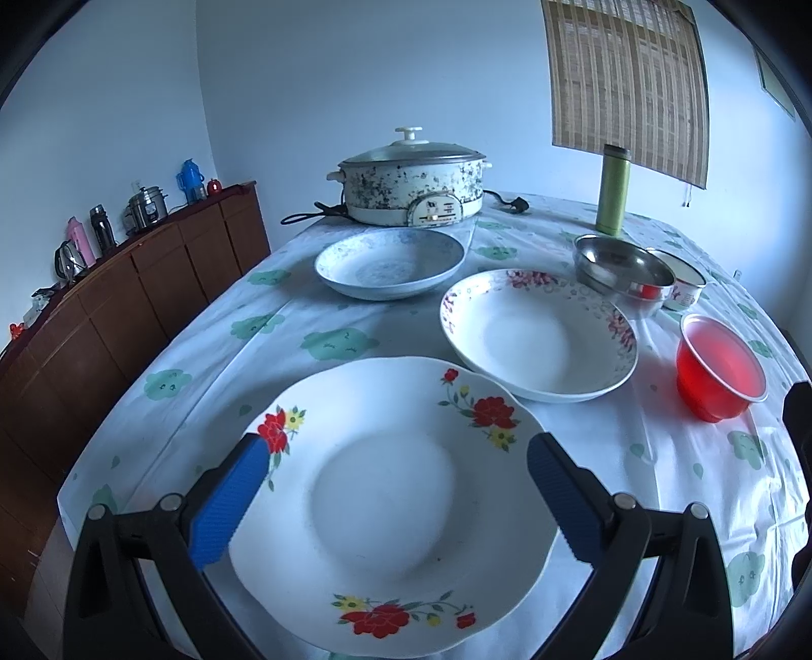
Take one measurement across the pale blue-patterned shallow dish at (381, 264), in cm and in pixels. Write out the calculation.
Physical span: about 17.3 cm
Edge pixels: (316, 271), (464, 257)
Apparent span = sqrt((464 - 316)^2 + (271 - 257)^2) = 149 px
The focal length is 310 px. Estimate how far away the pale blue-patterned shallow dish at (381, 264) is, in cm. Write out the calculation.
Distance from the camera = focal length * physical span / apparent span = 310 * 17.3 / 149 = 36.0 cm
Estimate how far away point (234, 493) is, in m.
0.075
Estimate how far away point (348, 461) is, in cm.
18.1
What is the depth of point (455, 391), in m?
0.192
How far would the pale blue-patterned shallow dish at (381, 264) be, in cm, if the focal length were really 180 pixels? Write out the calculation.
Distance from the camera = focal length * physical span / apparent span = 180 * 17.3 / 149 = 20.9 cm
